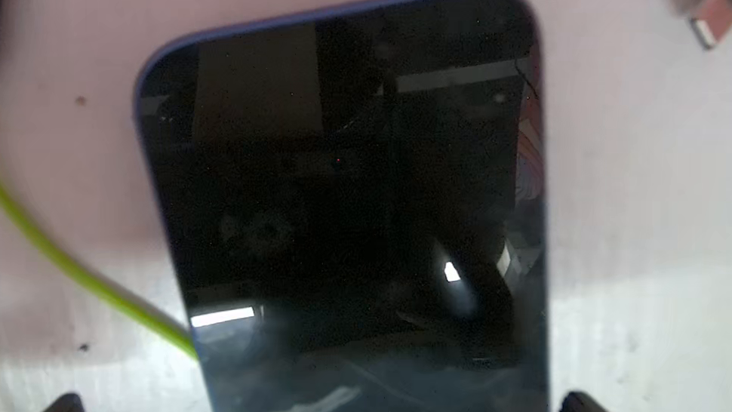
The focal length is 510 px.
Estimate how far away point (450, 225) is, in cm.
10.1
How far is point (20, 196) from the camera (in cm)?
9.8
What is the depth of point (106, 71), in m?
0.09
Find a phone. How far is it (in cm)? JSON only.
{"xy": [342, 133], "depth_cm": 9.4}
